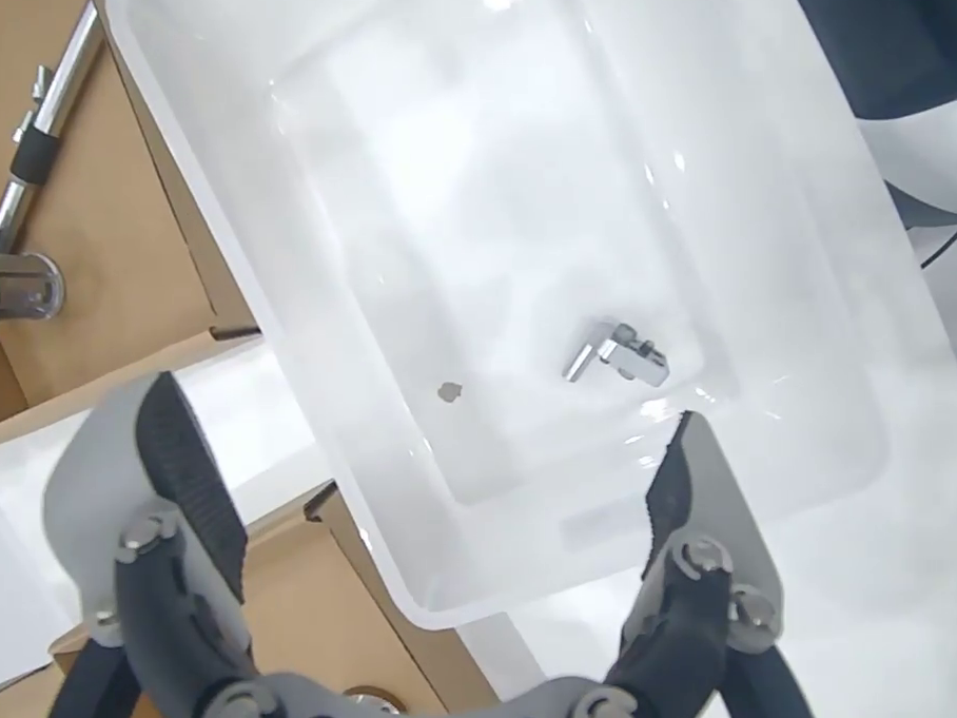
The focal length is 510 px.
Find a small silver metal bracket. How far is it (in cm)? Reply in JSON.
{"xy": [618, 354], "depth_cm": 25.8}
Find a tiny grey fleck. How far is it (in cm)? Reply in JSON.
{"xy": [450, 390], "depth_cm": 28.6}
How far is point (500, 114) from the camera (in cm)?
25.4
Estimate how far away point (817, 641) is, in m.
0.276
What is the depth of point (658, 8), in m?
0.230
